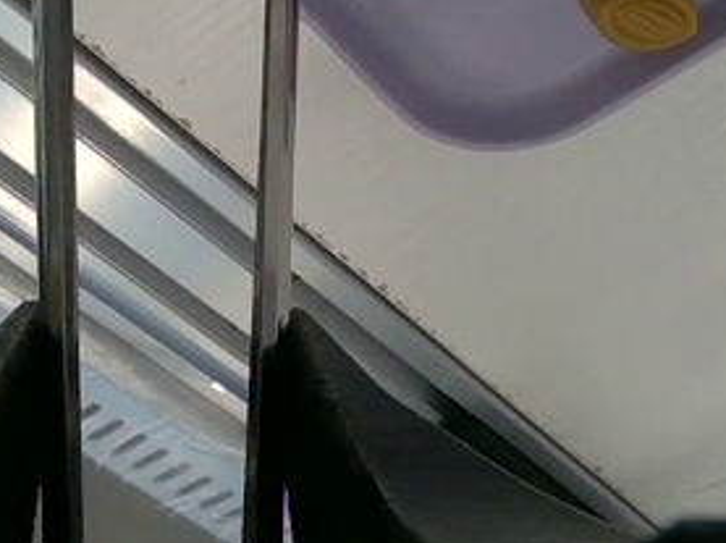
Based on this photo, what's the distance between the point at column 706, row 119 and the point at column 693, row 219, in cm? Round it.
4 cm
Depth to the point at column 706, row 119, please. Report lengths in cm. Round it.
28 cm
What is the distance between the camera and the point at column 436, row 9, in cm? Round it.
25 cm
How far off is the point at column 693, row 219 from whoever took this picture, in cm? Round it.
31 cm
